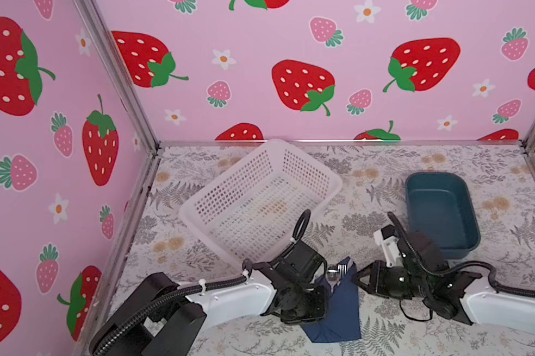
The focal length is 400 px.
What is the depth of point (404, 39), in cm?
102.4
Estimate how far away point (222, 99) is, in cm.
115.7
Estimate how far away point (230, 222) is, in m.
1.053
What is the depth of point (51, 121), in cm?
81.7
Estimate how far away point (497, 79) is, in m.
1.114
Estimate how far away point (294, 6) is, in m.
0.952
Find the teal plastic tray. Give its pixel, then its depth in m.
(441, 211), 1.108 m
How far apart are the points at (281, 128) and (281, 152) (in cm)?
15.0
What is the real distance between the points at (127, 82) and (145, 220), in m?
0.381
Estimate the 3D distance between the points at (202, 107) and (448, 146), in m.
0.761
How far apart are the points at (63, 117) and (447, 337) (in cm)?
95.9
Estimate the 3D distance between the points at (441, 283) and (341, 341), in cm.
28.3
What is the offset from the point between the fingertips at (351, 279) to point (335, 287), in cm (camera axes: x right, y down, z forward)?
-3.2, 3.7, 7.3
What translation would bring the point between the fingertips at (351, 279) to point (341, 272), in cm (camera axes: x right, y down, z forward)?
-1.6, 0.6, 9.5
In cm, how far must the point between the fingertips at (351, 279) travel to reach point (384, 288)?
10.3
